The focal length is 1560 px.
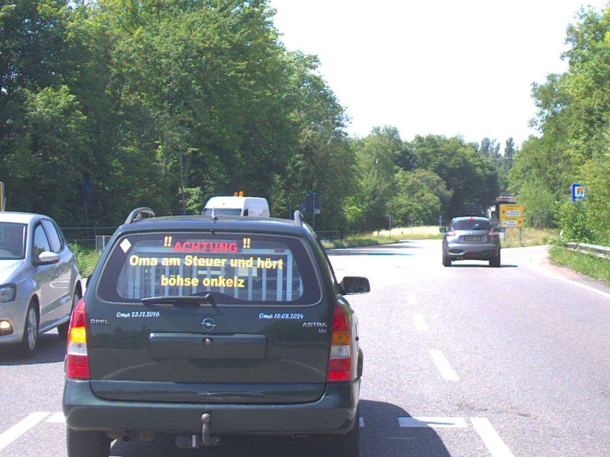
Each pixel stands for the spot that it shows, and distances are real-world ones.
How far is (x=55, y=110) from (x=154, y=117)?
9.44 m

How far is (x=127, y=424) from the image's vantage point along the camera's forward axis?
7995mm

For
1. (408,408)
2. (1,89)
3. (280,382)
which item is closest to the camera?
(280,382)

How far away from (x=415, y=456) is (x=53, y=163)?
50.9m

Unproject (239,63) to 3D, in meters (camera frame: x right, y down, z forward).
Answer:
(-3.13, -7.82, 74.06)

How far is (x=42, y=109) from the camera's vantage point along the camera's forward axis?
209 feet

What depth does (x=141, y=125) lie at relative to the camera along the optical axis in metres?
70.8

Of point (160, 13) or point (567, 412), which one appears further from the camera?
point (160, 13)

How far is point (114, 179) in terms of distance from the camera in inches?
2645

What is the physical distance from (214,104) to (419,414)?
63.7m

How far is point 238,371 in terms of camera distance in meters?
8.00

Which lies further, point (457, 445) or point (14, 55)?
point (14, 55)

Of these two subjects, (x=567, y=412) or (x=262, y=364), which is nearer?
(x=262, y=364)

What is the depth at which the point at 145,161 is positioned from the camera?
69.9 metres

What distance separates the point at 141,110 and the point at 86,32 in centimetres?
877

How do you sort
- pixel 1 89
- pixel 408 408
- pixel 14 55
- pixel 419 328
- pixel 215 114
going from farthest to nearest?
pixel 215 114, pixel 14 55, pixel 1 89, pixel 419 328, pixel 408 408

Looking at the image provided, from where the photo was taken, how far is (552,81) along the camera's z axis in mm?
72128

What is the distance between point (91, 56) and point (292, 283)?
2367 inches

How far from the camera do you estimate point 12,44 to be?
64231 millimetres

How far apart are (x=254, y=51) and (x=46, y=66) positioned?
15.4 meters

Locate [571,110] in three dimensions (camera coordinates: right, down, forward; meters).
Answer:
(12.36, -5.47, 72.17)

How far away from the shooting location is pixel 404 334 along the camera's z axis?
61.6ft

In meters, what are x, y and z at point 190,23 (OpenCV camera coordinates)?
(-5.44, -9.65, 73.81)
